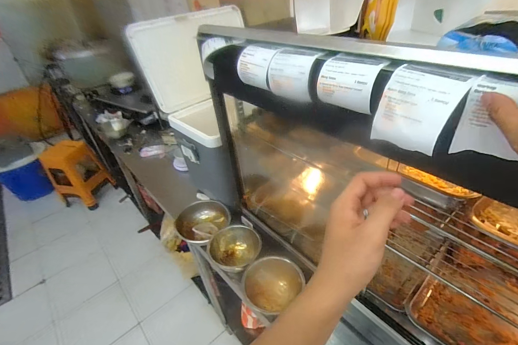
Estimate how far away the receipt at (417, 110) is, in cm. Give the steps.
Endpoints: (434, 68), (408, 150)
True size ~ 9.7 cm
Size in the image = sqrt((434 - 408)**2 + (150 - 68)**2) = 86 px
Focal length ~ 270 px
Depth = focal length * true size / size in the image = 270 * 9.7 / 86 = 30.5 cm
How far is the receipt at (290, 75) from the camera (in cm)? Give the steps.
Endpoints: (299, 49), (289, 100)
True size ~ 8.3 cm
Size in the image = sqrt((299 - 289)**2 + (100 - 49)**2) = 52 px
Depth = focal length * true size / size in the image = 270 * 8.3 / 52 = 43.1 cm
